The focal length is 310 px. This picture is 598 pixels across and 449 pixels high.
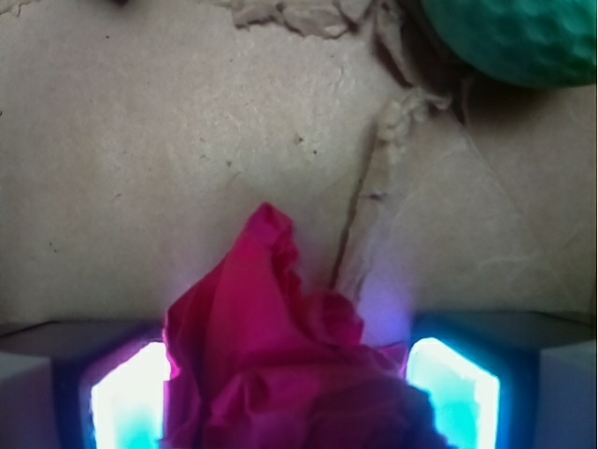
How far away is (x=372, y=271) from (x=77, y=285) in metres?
0.06

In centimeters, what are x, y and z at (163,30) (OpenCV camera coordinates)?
(-2.3, -3.7, 5.6)

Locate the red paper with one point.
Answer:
(291, 355)

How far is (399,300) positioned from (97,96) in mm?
72

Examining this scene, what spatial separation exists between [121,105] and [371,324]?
0.216 ft

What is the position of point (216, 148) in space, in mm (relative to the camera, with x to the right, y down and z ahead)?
(-13, -16, 59)

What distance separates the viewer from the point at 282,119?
59 millimetres

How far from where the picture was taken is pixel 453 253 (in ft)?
0.20

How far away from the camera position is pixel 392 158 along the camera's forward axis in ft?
0.20

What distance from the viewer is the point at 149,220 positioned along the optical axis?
60 millimetres

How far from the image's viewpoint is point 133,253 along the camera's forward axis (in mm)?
61

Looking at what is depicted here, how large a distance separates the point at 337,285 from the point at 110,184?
4.9cm

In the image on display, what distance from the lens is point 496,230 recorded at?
0.06 metres

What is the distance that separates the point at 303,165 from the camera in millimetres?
60

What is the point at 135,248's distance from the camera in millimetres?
61
